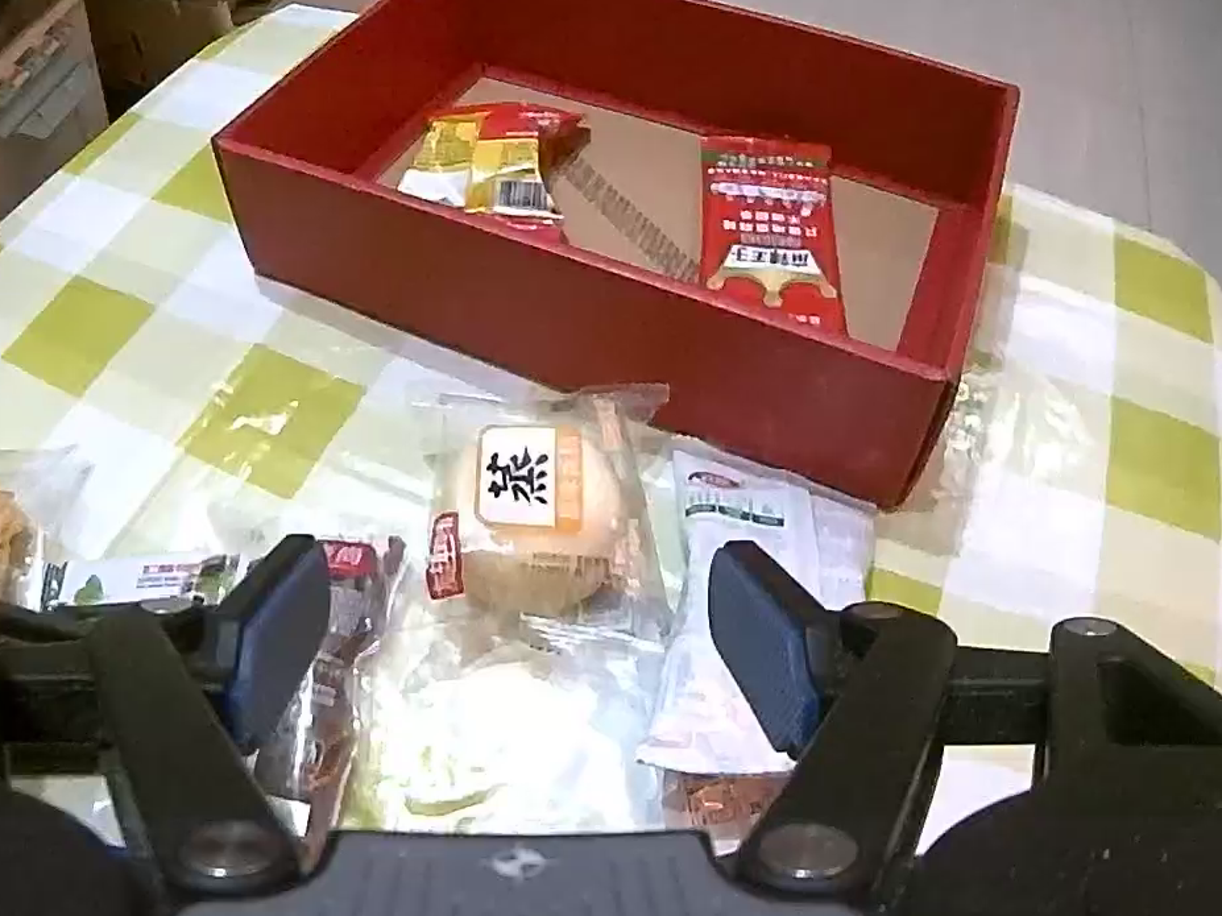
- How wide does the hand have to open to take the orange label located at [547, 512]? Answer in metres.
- About 0.032 metres
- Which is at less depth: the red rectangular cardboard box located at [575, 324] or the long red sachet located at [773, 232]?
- The red rectangular cardboard box
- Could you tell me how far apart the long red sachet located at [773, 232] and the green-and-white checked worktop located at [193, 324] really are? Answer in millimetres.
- About 243 millimetres
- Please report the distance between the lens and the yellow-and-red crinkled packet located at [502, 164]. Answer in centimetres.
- About 41.1 centimetres
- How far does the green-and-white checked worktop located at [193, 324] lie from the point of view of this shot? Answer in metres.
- About 0.396 metres
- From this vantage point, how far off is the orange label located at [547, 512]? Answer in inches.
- About 11.2 inches
